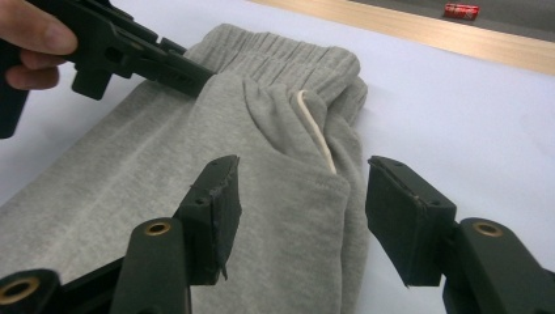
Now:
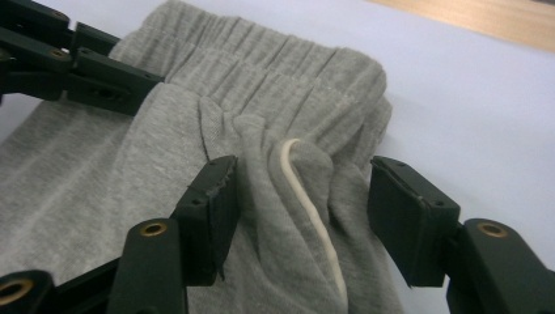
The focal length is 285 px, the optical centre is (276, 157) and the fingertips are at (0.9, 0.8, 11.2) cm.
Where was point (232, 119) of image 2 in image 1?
[265, 88]
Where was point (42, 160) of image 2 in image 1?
[137, 121]
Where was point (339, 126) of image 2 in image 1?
[330, 87]
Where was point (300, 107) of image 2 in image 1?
[308, 78]
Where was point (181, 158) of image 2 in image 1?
[232, 109]
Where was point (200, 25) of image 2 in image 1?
[242, 38]
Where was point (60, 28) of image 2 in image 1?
[152, 38]
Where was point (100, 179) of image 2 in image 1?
[177, 131]
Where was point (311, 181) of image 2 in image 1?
[314, 112]
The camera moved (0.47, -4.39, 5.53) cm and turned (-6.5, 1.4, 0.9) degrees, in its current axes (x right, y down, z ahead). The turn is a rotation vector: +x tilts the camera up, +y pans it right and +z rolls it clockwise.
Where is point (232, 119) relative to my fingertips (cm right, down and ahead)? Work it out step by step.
In image 1: (265, 88)
Lens distortion: small
Without the rotation = (265, 88) rotated by (6.5, -1.4, -0.9) degrees = (256, 53)
Disparity in y = 53 - 119 = -66 px
Pixels from centre = 53 - 157 = -104 px
Depth = (focal length * move down - pixels from centre * move ahead) / disparity = (285 * (-4.39) - (-104) * 5.53) / (-66) = (-1251.15 - (-575.12)) / (-66) = -676.03 / (-66) = 10.2 cm
Right of the camera = (x - centre x) * depth / focal length = (232 - 276) * 10.2 / 285 = -1.6 cm
Down from the camera = (y - centre y) * depth / focal length = (119 - 157) * 10.2 / 285 = -1.4 cm
Offset = (right, down, depth) - fingertips = (-1.6, -1.4, 10.2) - (0.9, 0.8, 11.2) = (-2.5, -2.2, -1.0) cm
Would closing now pinch that exact spot? no
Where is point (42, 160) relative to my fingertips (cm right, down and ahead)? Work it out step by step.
In image 1: (137, 121)
Lens distortion: small
Without the rotation = (137, 121) rotated by (6.5, -1.4, -0.9) degrees = (124, 89)
Disparity in x = 124 - 42 = 82 px
Pixels from centre = 124 - 276 = -152 px
Depth = (focal length * move right - pixels from centre * move ahead) / disparity = (285 * 0.47 - (-152) * 5.53) / 82 = (133.95 - (-840.56)) / 82 = 974.51 / 82 = 11.9 cm
Right of the camera = (x - centre x) * depth / focal length = (42 - 276) * 11.9 / 285 = -9.8 cm
Down from the camera = (y - centre y) * depth / focal length = (160 - 157) * 11.9 / 285 = 0.1 cm
Offset = (right, down, depth) - fingertips = (-9.8, 0.1, 11.9) - (0.9, 0.8, 11.2) = (-10.7, -0.7, 0.7) cm
Would closing now pinch that exact spot? no
